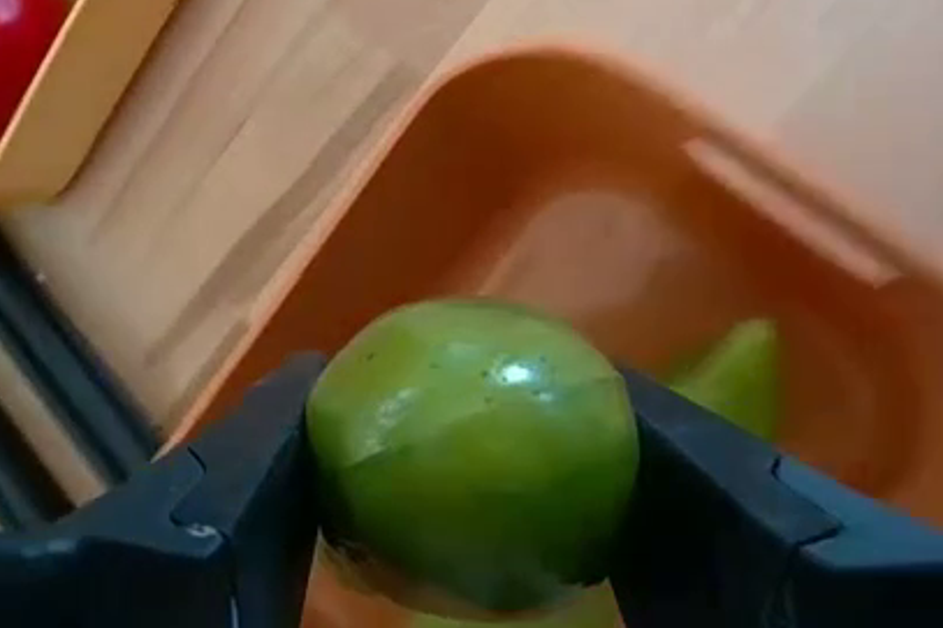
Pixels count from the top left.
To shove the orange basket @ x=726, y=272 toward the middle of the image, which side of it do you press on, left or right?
Right

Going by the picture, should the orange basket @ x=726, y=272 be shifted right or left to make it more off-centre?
Right

